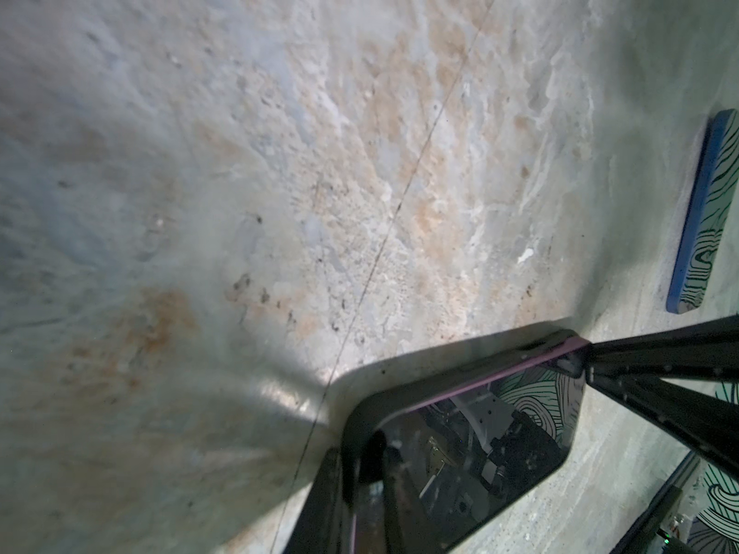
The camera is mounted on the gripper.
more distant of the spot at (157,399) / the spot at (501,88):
the spot at (501,88)
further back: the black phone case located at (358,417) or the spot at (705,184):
the spot at (705,184)
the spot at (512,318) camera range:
5.5 inches
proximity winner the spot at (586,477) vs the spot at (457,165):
the spot at (457,165)
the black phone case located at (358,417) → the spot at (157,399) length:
2.1 inches
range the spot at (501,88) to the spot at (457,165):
1.3 inches
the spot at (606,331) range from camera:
8.0 inches
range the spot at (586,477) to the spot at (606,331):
4.2 inches
